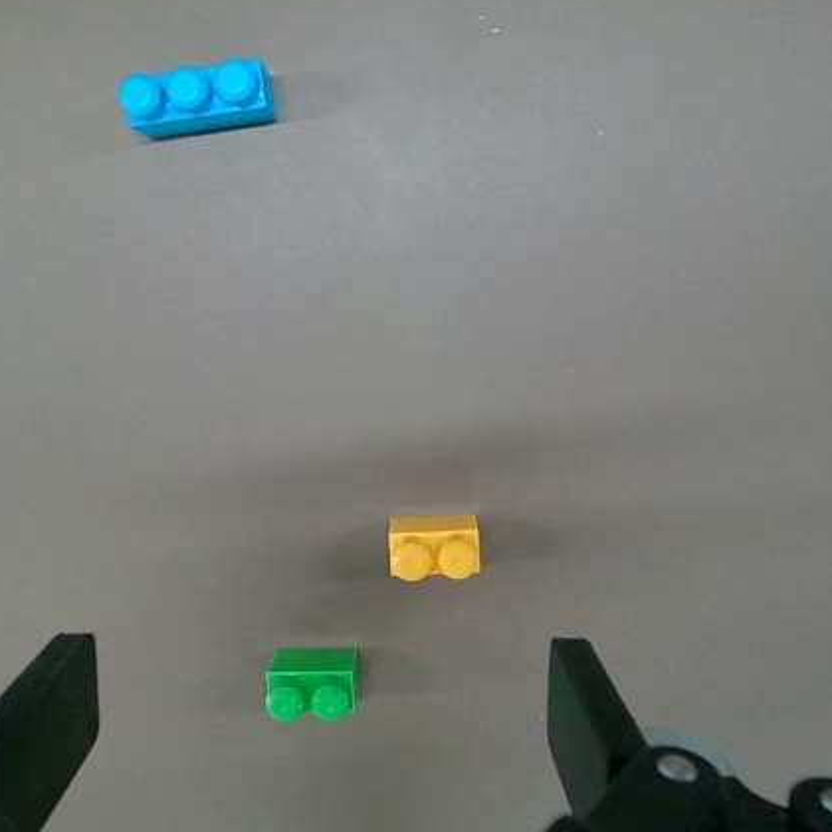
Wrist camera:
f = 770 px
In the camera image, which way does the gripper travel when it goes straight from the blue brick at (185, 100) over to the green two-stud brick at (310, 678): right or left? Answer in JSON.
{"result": "right"}

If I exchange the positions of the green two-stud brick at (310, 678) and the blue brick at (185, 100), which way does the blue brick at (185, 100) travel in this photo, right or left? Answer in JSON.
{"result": "right"}

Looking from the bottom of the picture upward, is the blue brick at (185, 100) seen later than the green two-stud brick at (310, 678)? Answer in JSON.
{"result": "yes"}

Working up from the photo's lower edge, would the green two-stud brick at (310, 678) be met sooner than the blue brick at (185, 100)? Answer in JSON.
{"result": "yes"}

